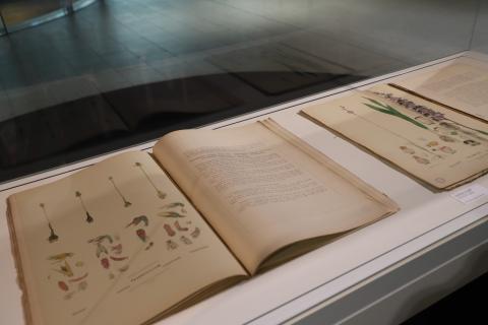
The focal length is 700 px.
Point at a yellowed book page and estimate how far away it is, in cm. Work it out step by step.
Position in the image: (265, 188)
Opposite edges: (156, 155), (393, 210)
Apparent size = sqrt((393 - 156)^2 + (210 - 155)^2) = 243 px
Physical size ≈ 36.0 cm
Distance = focal length * physical size / apparent size = 700 * 36.0 / 243 = 103.7 cm
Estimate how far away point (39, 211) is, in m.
1.046
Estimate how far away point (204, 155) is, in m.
1.080
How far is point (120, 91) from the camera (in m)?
1.357
